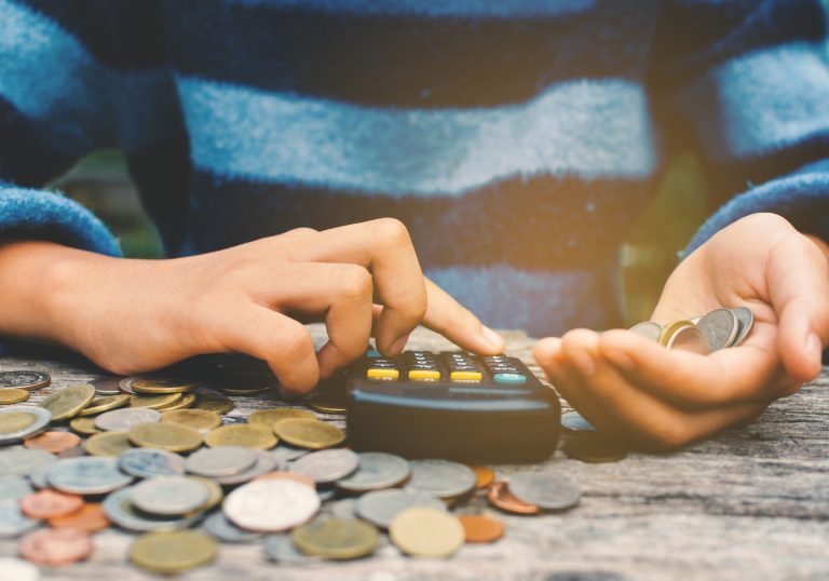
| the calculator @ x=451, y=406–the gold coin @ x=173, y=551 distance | 9.5 centimetres. |
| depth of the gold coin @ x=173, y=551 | 22.0 centimetres. |
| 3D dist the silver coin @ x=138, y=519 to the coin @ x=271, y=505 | 3.3 centimetres. |
